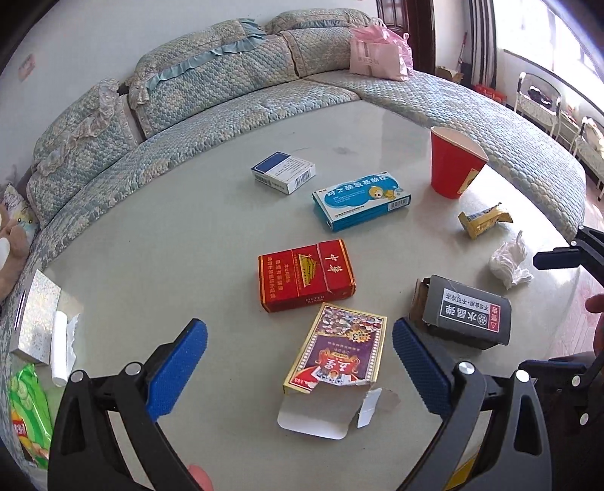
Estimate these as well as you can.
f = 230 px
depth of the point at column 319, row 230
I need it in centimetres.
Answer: Approx. 27.7 cm
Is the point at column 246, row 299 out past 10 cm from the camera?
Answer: Yes
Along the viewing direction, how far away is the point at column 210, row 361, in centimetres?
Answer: Approx. 20.2 cm
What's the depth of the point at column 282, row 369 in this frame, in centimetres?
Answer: Approx. 19.1 cm
